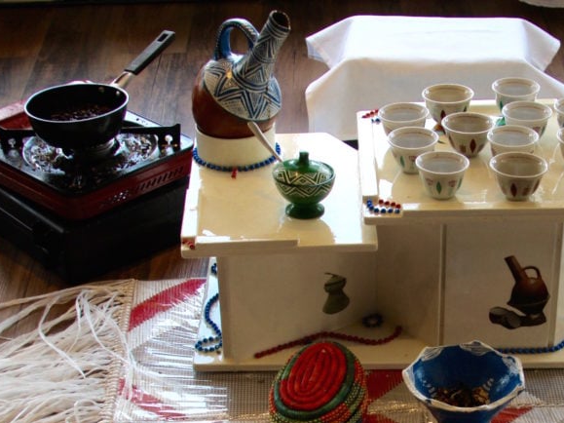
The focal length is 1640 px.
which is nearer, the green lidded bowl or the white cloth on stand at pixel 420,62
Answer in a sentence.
That would be the green lidded bowl.
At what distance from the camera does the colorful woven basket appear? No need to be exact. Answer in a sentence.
I'd say 6 feet.
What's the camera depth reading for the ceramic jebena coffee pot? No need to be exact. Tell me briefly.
About 7 feet.
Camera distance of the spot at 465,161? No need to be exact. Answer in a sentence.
The spot at 465,161 sits about 6 feet away.
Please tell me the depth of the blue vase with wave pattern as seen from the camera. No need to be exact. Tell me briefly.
Roughly 6 feet.
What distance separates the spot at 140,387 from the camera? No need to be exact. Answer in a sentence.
I'd estimate 7 feet.
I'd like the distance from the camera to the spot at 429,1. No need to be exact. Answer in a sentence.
Its depth is about 10 feet.
